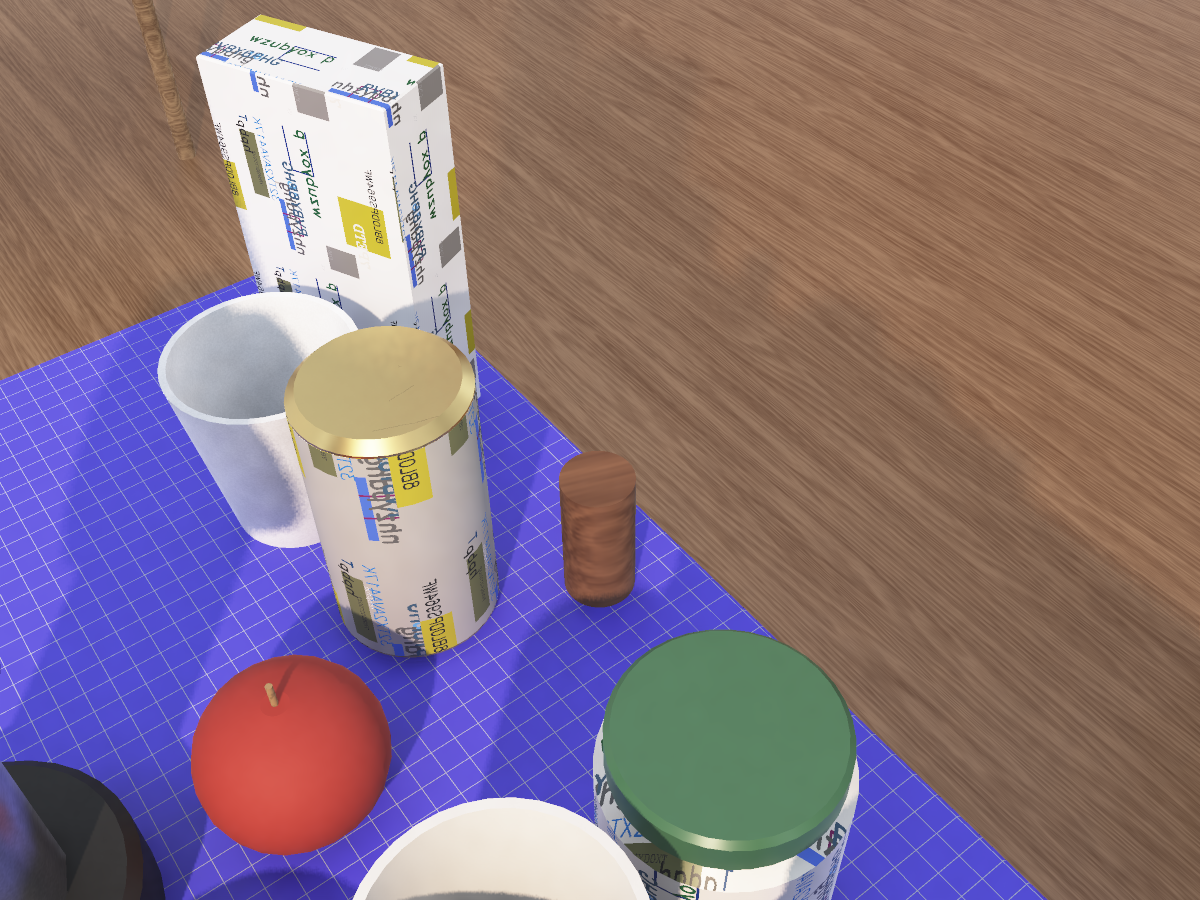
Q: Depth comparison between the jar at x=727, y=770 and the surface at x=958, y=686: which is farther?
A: The surface at x=958, y=686.
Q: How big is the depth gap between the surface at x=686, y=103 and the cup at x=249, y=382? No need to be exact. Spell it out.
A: One hundred fifty centimetres.
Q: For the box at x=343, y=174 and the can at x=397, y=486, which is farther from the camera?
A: The box.
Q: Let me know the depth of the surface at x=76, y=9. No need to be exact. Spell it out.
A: Two hundred thirty-one centimetres.
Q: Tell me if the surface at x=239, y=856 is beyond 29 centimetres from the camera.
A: Yep.
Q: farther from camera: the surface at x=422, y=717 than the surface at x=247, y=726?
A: Yep.
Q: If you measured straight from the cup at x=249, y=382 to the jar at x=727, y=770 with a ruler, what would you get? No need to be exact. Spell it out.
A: Twenty-nine centimetres.
